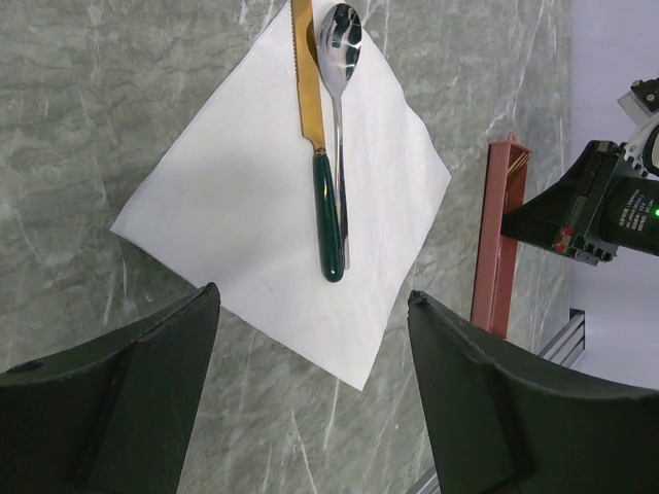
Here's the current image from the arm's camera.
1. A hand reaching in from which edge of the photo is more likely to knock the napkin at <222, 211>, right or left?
left
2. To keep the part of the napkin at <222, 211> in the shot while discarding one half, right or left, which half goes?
right
